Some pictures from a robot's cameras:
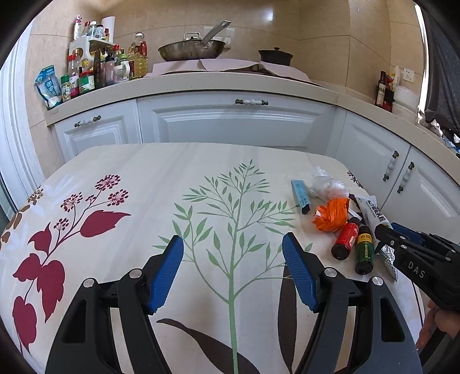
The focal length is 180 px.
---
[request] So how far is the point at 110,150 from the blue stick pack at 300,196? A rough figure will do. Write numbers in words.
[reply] Forty-seven centimetres
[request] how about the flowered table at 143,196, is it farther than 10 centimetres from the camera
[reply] Yes
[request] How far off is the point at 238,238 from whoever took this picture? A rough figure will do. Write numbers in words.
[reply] Nineteen centimetres
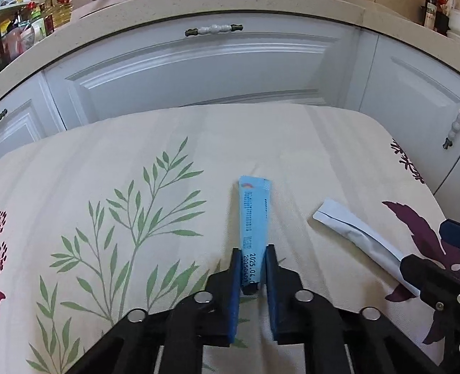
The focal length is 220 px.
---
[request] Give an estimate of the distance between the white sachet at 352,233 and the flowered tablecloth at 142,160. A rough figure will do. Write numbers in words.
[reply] Eighteen centimetres
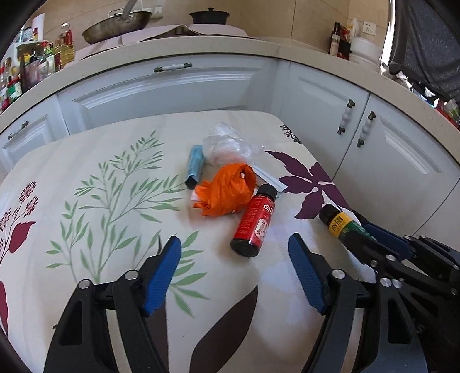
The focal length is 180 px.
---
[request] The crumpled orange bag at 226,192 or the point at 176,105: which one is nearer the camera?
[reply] The crumpled orange bag at 226,192
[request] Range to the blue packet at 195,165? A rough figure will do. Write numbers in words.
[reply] Twenty centimetres
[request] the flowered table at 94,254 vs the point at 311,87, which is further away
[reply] The point at 311,87
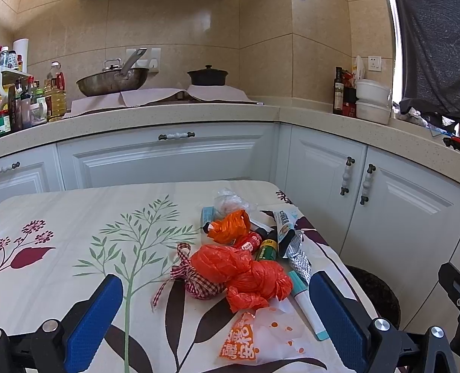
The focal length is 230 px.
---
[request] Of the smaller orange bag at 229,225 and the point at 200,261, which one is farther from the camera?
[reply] The smaller orange bag at 229,225
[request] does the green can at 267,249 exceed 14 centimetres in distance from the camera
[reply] Yes
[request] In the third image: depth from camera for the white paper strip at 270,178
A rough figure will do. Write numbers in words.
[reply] Nineteen centimetres
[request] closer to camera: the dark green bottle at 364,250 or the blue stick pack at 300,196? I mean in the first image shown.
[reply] The dark green bottle
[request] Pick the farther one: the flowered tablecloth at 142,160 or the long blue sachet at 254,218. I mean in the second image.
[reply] The flowered tablecloth
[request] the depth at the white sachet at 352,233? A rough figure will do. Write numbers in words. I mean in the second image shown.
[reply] Twelve centimetres
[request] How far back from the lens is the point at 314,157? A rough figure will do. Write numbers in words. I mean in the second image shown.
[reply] Eighteen centimetres
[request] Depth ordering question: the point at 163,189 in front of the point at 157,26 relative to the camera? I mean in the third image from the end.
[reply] Yes
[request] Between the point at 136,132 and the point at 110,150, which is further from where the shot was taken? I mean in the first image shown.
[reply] The point at 136,132
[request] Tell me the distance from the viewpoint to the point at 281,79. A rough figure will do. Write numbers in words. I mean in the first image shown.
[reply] Fifty-one centimetres
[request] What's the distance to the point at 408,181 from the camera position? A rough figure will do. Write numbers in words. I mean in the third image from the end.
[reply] Sixteen centimetres
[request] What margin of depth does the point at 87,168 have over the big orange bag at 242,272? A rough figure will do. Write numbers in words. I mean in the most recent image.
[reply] Forty-three centimetres
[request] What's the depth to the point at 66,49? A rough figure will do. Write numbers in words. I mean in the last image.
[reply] Eighty-three centimetres
